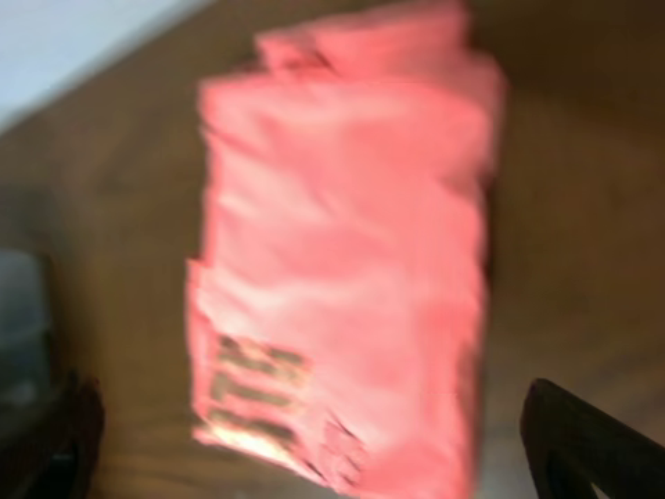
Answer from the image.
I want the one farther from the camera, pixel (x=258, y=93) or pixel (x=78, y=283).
pixel (x=78, y=283)
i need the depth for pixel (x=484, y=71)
23.2cm
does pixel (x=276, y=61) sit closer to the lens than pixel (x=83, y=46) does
yes
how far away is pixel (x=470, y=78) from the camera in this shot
22.5cm
